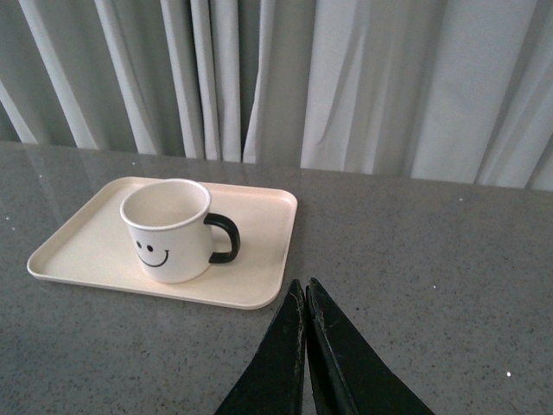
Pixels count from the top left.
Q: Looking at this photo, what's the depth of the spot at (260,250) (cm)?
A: It's roughly 43.9 centimeters from the lens.
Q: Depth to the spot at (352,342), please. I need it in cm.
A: About 7.2 centimeters.
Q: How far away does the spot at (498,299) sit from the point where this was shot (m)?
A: Roughly 0.372 meters from the viewpoint.
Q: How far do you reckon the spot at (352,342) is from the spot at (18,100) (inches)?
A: That's roughly 32.3 inches.
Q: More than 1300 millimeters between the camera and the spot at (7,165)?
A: nope
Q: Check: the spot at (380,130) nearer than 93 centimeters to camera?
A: yep
